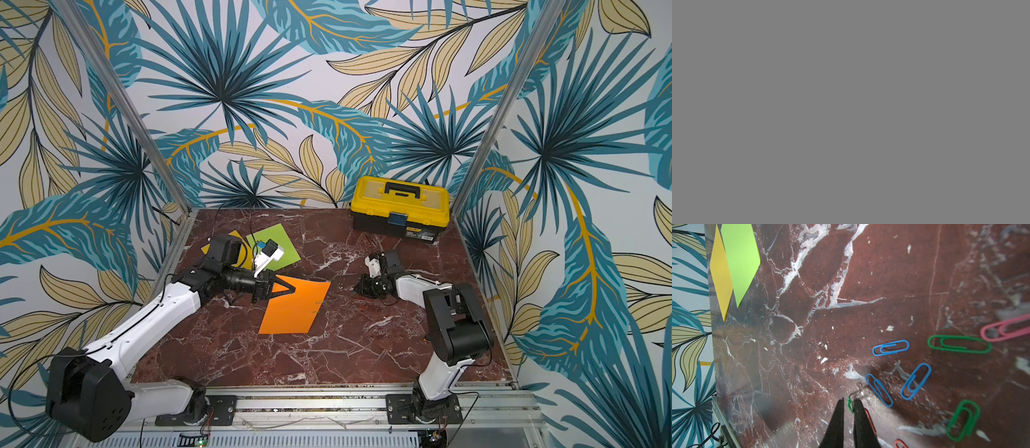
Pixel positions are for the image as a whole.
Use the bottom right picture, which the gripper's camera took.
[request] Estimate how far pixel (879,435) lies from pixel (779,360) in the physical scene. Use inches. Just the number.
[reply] 6.6
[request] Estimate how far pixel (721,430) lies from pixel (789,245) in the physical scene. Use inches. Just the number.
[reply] 24.1
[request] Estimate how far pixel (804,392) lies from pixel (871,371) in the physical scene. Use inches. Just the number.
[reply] 4.1
